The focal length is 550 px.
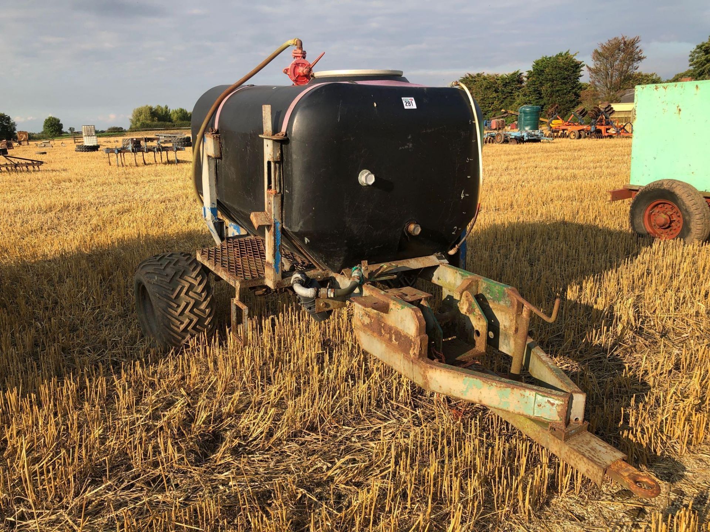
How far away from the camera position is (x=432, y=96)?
3598 mm

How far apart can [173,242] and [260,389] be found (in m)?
4.44

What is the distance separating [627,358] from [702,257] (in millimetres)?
2798

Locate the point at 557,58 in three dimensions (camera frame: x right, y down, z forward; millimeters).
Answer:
(17402, -17848, 47750)

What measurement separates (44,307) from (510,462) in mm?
4451

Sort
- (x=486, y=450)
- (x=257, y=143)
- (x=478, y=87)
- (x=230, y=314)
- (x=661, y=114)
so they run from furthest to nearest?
1. (x=478, y=87)
2. (x=661, y=114)
3. (x=230, y=314)
4. (x=257, y=143)
5. (x=486, y=450)

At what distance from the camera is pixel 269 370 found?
154 inches

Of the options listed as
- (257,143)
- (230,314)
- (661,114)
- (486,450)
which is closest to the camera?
(486,450)

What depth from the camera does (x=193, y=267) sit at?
13.6 ft

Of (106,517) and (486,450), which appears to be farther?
(486,450)

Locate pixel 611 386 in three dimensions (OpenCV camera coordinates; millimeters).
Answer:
(1723, 810, 3730)

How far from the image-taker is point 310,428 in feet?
10.8

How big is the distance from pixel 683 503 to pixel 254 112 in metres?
3.39

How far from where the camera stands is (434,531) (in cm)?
244

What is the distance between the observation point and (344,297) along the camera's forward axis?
3.56 metres

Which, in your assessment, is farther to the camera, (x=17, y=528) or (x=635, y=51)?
(x=635, y=51)

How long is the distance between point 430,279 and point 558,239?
156 inches

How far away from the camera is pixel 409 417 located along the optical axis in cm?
338

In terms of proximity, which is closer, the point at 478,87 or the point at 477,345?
the point at 477,345

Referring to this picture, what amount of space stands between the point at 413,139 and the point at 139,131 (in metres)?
61.0

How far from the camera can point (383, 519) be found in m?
2.42

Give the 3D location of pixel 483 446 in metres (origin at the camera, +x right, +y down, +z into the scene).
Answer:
(0.71, 1.00, 3.08)

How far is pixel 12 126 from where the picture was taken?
57.2 m
